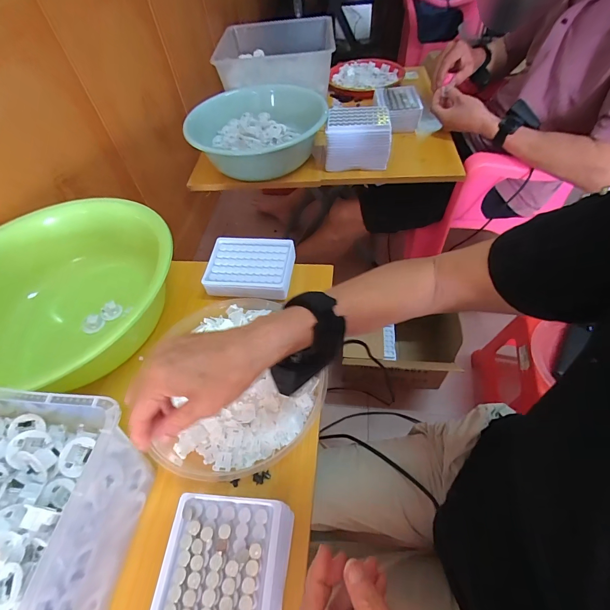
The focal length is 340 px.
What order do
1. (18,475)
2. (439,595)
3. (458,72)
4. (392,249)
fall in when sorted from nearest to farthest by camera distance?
(18,475) → (439,595) → (458,72) → (392,249)

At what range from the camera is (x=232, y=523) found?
307 mm

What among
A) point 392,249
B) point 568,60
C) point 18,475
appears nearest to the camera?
point 18,475

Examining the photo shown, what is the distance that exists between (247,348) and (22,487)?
0.807 ft

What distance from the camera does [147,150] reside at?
1212 mm

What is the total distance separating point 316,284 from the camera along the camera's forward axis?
0.58 meters

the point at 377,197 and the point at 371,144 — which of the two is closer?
the point at 371,144

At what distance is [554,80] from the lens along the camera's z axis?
71.3cm

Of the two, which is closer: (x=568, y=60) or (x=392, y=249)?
(x=568, y=60)

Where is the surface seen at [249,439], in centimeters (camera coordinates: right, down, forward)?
(-6.4, 15.5, 38.7)

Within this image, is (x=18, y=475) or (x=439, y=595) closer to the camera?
(x=18, y=475)

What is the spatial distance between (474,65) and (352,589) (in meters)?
1.01

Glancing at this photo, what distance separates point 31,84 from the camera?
630 mm

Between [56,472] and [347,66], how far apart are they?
3.625ft

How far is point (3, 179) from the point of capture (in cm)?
62.3

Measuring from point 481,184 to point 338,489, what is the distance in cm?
69.0

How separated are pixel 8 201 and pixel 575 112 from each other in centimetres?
109.7

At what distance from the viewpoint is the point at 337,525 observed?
1.416ft

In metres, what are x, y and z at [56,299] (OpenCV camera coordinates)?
(-0.404, -0.009, 0.547)

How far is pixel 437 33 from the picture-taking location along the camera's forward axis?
1.86 metres

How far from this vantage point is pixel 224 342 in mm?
254

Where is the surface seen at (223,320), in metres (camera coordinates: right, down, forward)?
(-0.115, 0.022, 0.475)

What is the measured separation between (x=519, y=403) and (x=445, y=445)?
34.7cm
